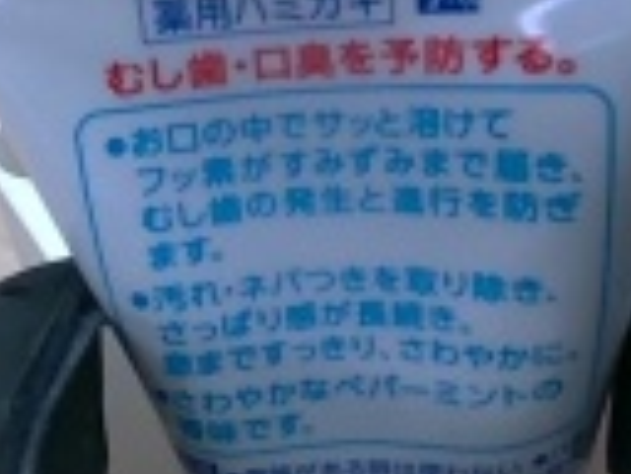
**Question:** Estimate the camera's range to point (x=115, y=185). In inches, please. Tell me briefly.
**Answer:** I'd estimate 3.1 inches.

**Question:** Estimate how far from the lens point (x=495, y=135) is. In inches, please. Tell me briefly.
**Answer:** Approximately 2.9 inches.

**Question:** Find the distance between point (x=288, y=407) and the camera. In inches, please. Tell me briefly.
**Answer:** Roughly 3.4 inches.

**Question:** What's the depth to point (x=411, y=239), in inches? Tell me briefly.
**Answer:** It's roughly 3.1 inches from the lens.

